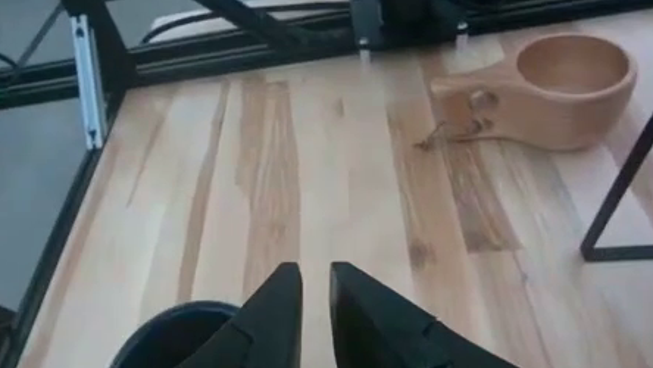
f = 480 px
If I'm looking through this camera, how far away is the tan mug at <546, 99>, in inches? 14.7 in
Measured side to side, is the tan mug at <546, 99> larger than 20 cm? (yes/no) no
